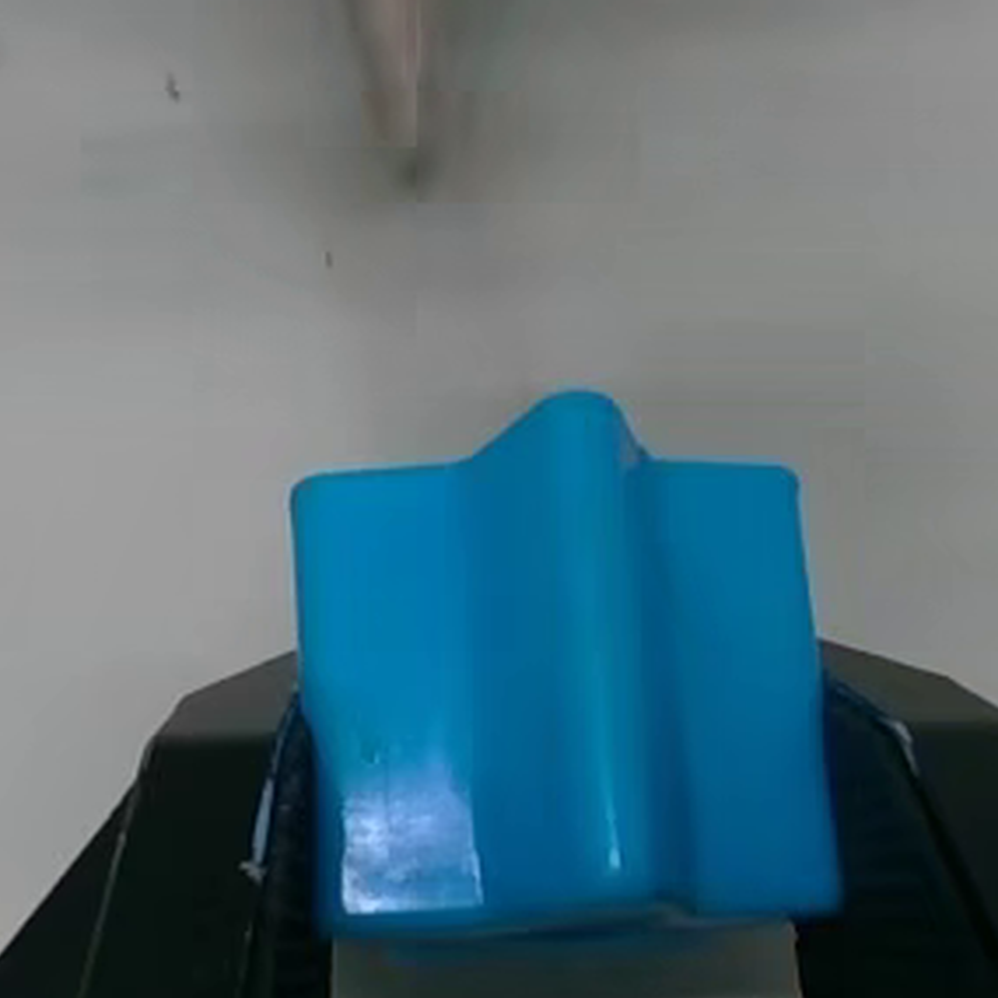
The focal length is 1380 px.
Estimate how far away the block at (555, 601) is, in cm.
7.6
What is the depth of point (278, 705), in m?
0.082
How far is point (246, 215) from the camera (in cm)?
13.3
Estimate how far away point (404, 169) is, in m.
0.135
